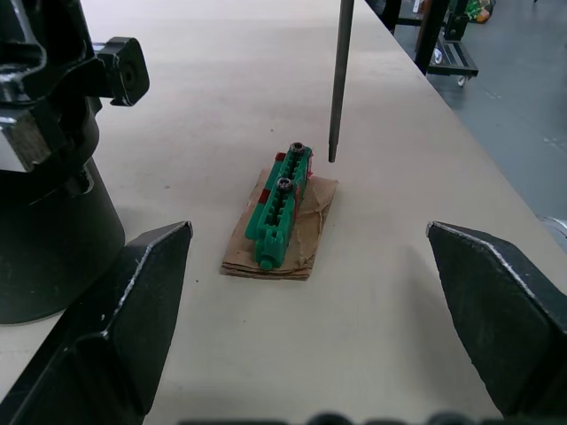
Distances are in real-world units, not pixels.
| Distance (the spot at (261, 408), the spot at (431, 411)) | 4 centimetres. |
| distance from camera to the spot at (149, 150) | 15 centimetres. |
| farther object (the spot at (364, 162) | the spot at (331, 351)) | The spot at (364, 162). |
| the spot at (261, 408) distance to camera | 8 centimetres. |
| the spot at (56, 200) camera depth | 8 centimetres. |
| depth at the spot at (423, 413) | 8 centimetres. |
| the spot at (431, 411) observed depth | 8 centimetres. |
